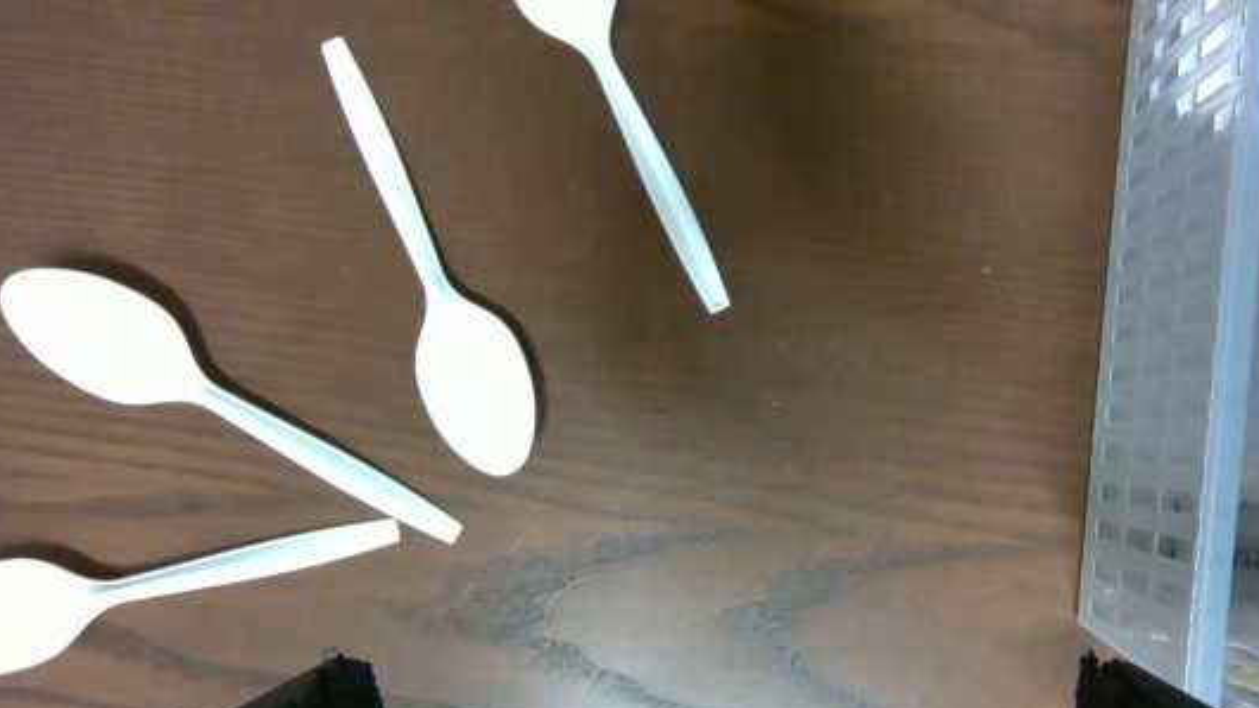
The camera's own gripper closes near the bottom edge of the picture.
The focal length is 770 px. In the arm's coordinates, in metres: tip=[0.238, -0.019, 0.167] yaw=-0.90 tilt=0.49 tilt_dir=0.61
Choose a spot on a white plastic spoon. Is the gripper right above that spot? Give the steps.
White plastic spoon: at (27, 604)
Spot straight below the gripper: (703, 538)
Gap right in the image ≈ -0.238 m
Gap up in the image ≈ -0.026 m
Image right, in the arm's axes = (cos(yaw), sin(yaw)) = (cos(-0.90), sin(-0.90)) = (0.622, -0.783)
Image up, in the arm's axes = (-sin(yaw), cos(yaw)) = (0.783, 0.622)
Move = gap right × image right + gap up × image up = -0.238 × (0.622, -0.783) + (-0.026) × (0.783, 0.622) = (-0.168, 0.170) m
Target = tip + move = (0.238, -0.019) + (-0.168, 0.170) = (0.070, 0.151) m
Distance to move = √((-0.168)² + 0.170²) = 0.239 m
Lined up (within 0.02 m)? 0.239 ≥ 0.02, so no
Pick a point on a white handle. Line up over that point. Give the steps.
White handle: at (312, 452)
Spot straight below the gripper: (703, 538)
Gap right in the image ≈ -0.140 m
Gap up in the image ≈ 0.029 m
Image right, in the arm's axes = (cos(yaw), sin(yaw)) = (cos(-0.90), sin(-0.90)) = (0.622, -0.783)
Image up, in the arm's axes = (-sin(yaw), cos(yaw)) = (0.783, 0.622)
Move = gap right × image right + gap up × image up = -0.140 × (0.622, -0.783) + 0.029 × (0.783, 0.622) = (-0.064, 0.128) m
Target = tip + move = (0.238, -0.019) + (-0.064, 0.128) = (0.174, 0.109) m
Distance to move = √((-0.064)² + 0.128²) = 0.143 m
Lined up already (within 0.02 m)? 0.143 ≥ 0.02, so no
